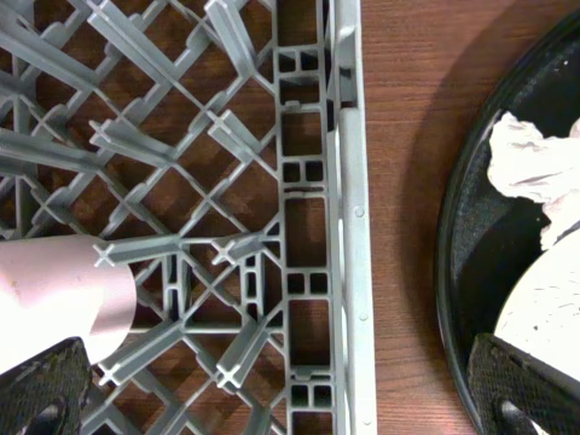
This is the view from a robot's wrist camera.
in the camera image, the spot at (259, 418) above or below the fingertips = Below.
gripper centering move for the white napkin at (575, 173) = Right 158 millimetres, then up 2 millimetres.
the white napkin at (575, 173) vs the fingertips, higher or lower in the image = Higher.
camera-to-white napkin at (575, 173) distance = 208 millimetres.
